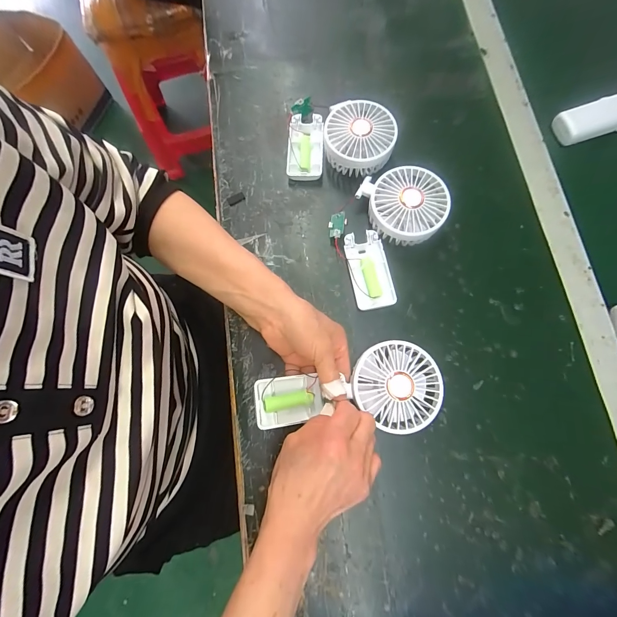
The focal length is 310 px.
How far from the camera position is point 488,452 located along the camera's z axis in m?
0.325

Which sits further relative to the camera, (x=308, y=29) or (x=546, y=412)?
(x=308, y=29)

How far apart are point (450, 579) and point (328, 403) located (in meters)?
0.208

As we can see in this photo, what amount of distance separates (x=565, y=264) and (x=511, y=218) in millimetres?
82

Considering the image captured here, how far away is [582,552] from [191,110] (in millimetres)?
1754

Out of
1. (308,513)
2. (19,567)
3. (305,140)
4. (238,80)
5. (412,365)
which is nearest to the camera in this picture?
(19,567)

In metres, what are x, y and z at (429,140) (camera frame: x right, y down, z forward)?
(0.165, -0.228, 0.419)

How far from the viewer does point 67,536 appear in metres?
0.176

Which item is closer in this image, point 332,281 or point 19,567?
point 19,567

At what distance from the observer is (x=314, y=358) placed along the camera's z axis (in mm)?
288

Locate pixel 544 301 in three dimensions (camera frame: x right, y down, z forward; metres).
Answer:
(0.274, -0.008, 0.358)

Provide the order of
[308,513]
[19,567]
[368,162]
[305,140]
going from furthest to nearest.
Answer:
[305,140], [368,162], [308,513], [19,567]

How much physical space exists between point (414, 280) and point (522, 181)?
197mm

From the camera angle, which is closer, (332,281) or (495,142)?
(332,281)

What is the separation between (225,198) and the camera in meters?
0.401

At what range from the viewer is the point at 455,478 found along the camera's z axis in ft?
1.052

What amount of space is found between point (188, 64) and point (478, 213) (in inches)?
51.33

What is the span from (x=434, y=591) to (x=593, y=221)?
0.566 m

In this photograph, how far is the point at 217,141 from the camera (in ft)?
1.388

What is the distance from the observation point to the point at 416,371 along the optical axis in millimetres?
302

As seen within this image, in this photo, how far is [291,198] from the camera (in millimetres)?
398

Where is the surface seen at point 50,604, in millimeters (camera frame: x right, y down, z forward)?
(-132, 152, 158)

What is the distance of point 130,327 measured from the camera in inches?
8.92
